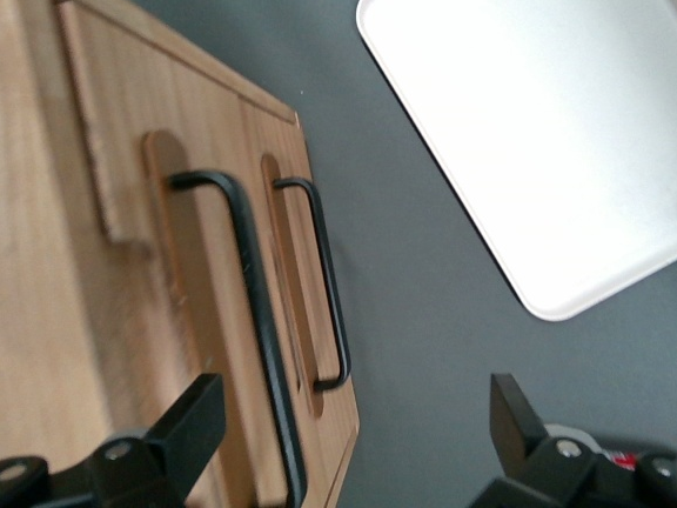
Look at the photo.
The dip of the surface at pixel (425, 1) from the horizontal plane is 1 deg.
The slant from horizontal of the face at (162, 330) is 73 deg.
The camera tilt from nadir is 14 deg.
